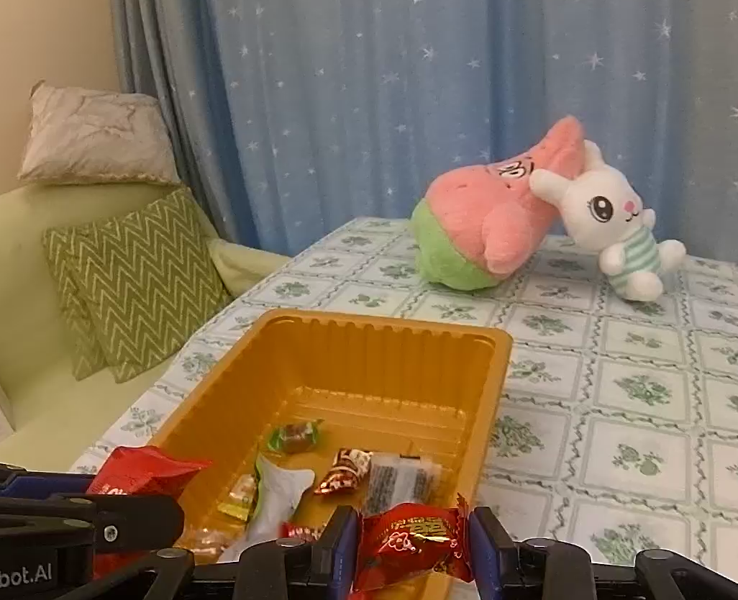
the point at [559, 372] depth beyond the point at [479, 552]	347 mm
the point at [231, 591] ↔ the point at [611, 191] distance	570 mm
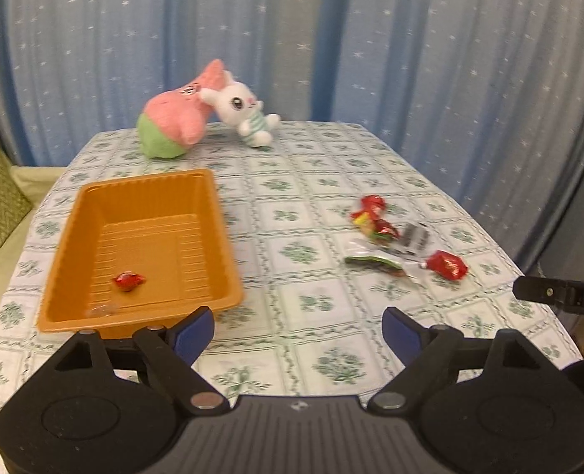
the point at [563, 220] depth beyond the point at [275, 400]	884 mm
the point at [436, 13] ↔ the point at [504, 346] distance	1027 mm
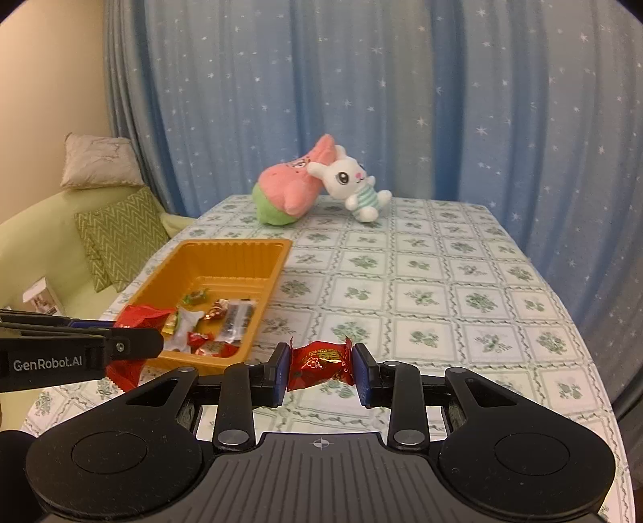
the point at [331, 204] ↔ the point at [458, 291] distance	448 mm
